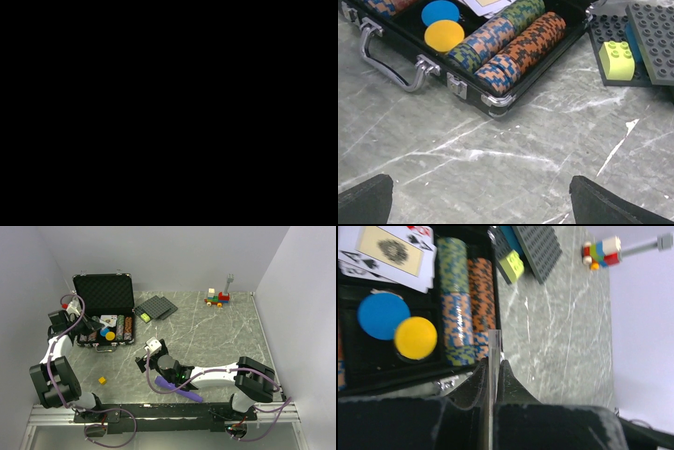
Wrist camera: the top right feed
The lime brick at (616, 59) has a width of 4 cm.
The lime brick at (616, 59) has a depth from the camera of 38 cm.
